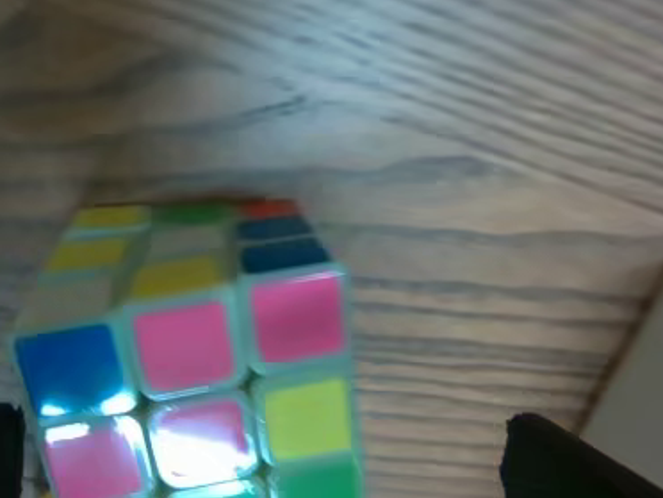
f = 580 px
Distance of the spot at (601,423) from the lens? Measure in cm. 18.4
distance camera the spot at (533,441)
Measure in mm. 90
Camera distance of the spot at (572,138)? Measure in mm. 166
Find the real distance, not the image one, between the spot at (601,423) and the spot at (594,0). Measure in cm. 12.1
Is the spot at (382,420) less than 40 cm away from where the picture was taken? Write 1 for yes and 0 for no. 1
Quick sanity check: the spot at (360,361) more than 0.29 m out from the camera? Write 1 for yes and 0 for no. 0
